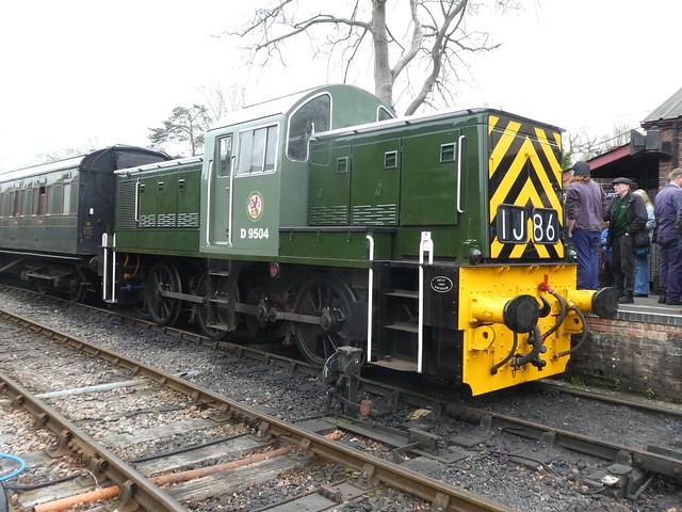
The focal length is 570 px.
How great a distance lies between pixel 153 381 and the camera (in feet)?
22.0

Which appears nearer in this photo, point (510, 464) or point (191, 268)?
point (510, 464)

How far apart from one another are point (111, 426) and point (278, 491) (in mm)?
2157

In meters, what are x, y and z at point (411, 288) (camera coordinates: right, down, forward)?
(0.73, 0.33, 5.82)

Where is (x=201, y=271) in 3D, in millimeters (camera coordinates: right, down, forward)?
(-2316, 257, 9422)

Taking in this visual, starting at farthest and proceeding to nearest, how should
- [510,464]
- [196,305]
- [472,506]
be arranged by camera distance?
1. [196,305]
2. [510,464]
3. [472,506]

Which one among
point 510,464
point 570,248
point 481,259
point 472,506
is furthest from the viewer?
point 570,248

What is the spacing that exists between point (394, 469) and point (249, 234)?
4.09m

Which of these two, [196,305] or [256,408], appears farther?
[196,305]

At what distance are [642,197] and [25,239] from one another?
1409 cm

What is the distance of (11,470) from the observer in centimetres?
426

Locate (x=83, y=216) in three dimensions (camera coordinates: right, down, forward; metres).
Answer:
(-5.34, -0.83, 11.73)

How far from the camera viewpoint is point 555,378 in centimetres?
682

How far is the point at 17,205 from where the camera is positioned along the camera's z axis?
15.2m

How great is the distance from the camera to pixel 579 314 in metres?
5.63

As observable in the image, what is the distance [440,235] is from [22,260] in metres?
14.3

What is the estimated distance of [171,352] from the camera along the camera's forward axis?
843cm

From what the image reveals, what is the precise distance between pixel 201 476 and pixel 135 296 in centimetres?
786

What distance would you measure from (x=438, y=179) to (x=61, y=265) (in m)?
11.0

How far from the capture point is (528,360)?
17.3ft

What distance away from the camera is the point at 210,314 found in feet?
27.3

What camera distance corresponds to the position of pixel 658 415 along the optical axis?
5.35 m

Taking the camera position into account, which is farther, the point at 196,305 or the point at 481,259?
the point at 196,305
